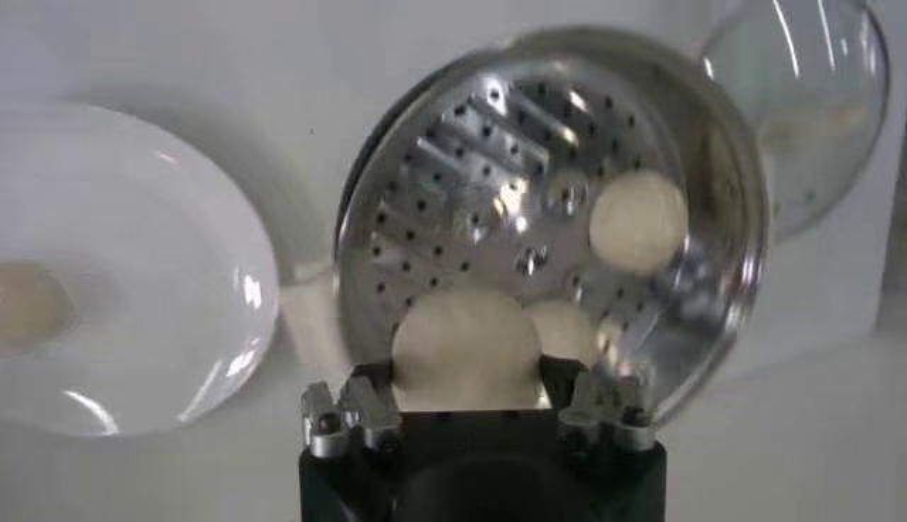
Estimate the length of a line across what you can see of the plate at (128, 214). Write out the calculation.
Real size ≈ 20.8 cm
Edge pixels: (47, 270), (275, 270)
Apparent size = 275 − 47 = 228 px
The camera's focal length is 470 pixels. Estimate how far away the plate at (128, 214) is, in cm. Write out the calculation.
Distance from the camera = focal length × real size ÷ apparent size = 470 × 20.8 ÷ 228 = 42.9 cm
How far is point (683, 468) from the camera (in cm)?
56.2
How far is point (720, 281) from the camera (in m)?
0.351
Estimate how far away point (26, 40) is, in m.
0.377
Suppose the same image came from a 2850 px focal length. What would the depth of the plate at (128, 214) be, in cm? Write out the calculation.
Distance from the camera = focal length × real size ÷ apparent size = 2850 × 20.8 ÷ 228 = 260.0 cm
